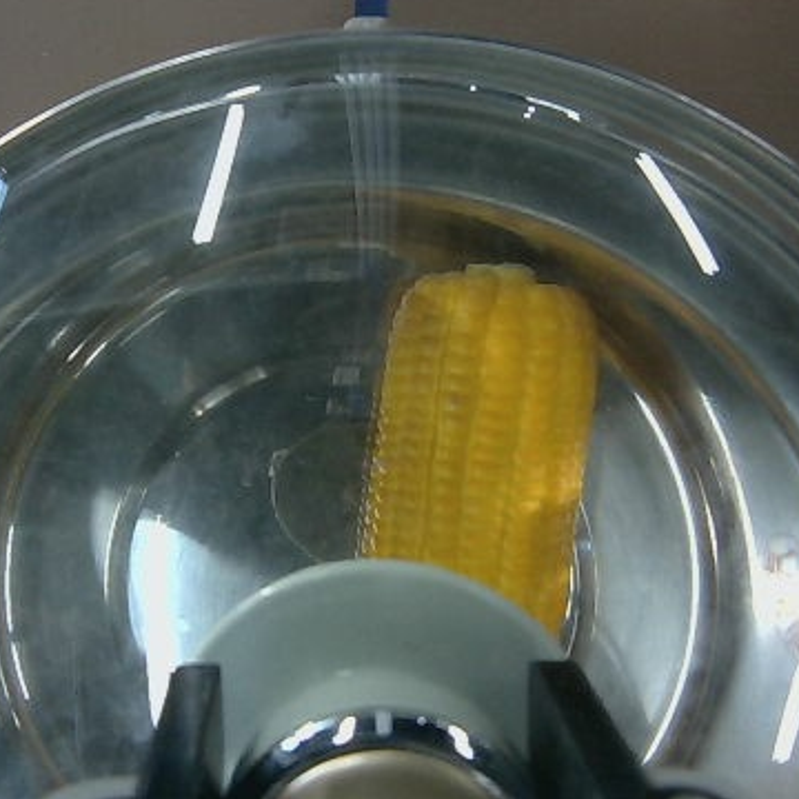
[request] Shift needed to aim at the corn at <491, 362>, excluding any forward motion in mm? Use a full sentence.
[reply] The horizontal and vertical correction to target the corn at <491, 362> is 31mm right and 47mm up.
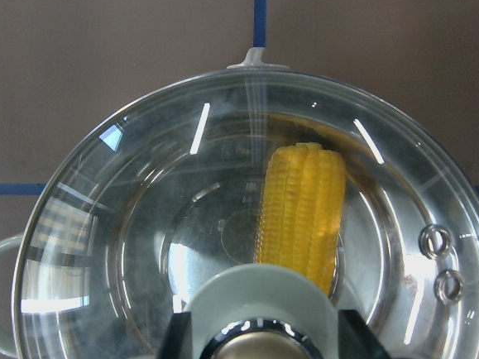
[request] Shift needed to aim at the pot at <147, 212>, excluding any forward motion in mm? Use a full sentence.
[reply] The horizontal and vertical correction to target the pot at <147, 212> is 73mm left and 32mm up.
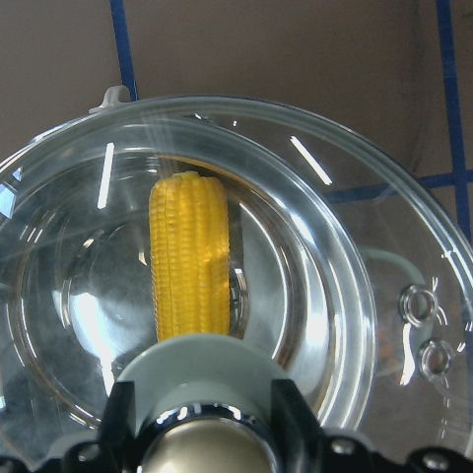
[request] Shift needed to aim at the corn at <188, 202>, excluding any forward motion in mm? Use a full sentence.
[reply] The horizontal and vertical correction to target the corn at <188, 202> is 0mm left and 69mm up.
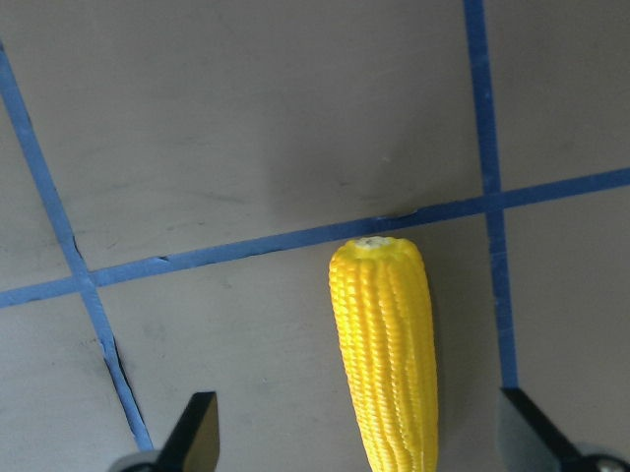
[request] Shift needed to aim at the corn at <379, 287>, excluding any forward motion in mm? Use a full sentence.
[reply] The horizontal and vertical correction to target the corn at <379, 287> is 17mm right and 27mm up.
